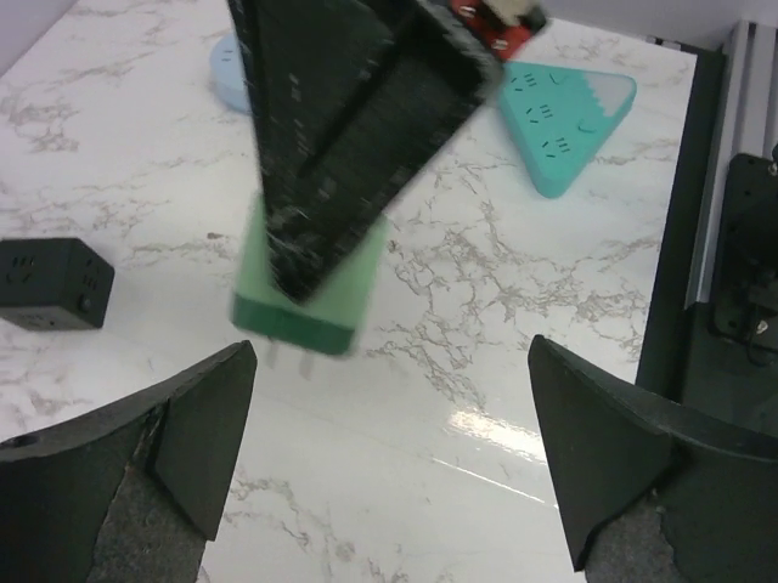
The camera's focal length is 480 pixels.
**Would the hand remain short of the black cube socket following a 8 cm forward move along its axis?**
Yes.

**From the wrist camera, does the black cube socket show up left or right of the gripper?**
left

